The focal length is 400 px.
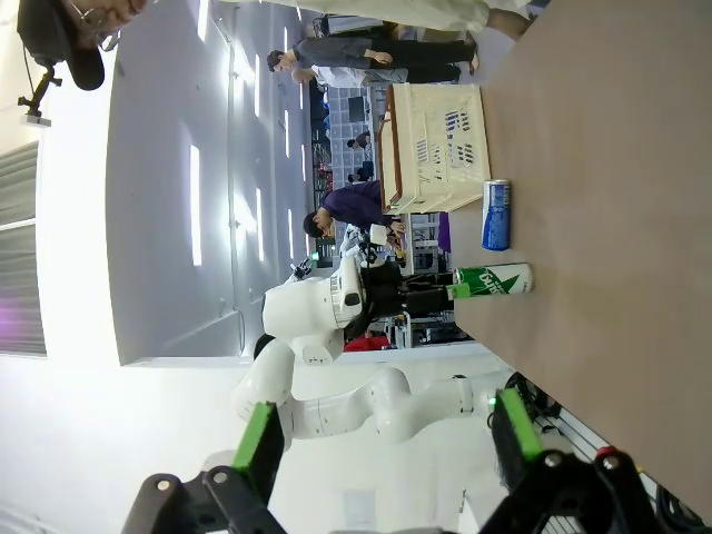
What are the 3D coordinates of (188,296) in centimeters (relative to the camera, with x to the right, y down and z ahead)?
(-130.9, 18.0, 297.6)

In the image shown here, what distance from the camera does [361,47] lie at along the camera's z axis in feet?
8.91

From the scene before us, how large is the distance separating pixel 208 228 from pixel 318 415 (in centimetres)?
284.7

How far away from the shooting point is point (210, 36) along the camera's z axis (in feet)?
11.02

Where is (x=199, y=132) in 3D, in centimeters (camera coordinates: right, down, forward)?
(-139.0, -125.5, 326.8)

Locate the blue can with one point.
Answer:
(497, 215)

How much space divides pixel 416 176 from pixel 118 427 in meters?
2.17

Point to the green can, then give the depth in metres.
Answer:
(492,282), 0.641 metres

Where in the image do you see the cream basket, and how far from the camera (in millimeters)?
(434, 150), 805 millimeters

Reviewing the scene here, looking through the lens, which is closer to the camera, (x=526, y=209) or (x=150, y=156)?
(x=526, y=209)

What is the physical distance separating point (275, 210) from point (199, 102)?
2.60m

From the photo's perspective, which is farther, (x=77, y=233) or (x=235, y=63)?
(x=235, y=63)

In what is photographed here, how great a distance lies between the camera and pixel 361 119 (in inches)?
236.42

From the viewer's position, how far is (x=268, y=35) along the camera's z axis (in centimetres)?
533.4

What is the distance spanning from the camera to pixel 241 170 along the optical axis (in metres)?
4.39

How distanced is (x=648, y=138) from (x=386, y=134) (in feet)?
2.86

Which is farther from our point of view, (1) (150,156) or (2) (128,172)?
(1) (150,156)

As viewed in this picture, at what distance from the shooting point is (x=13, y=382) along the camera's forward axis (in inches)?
74.73

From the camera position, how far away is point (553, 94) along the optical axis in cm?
50.1

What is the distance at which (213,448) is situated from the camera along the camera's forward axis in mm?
1940
